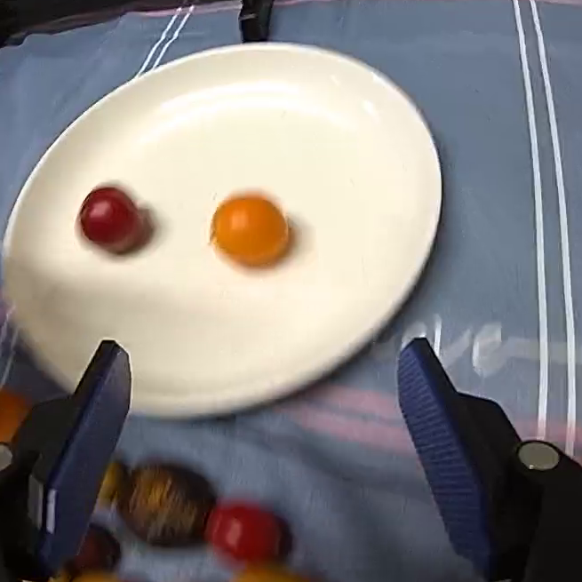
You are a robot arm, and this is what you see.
Which vertical line of a 3x3 composition grid lies closer to the small red fruit at (113, 222): left or right?
Answer:
left
If the small orange fruit at (251, 227) slid into the small red fruit at (113, 222), which way would the small red fruit at (113, 222) get knocked from the camera's view, left or right?
Answer:
left
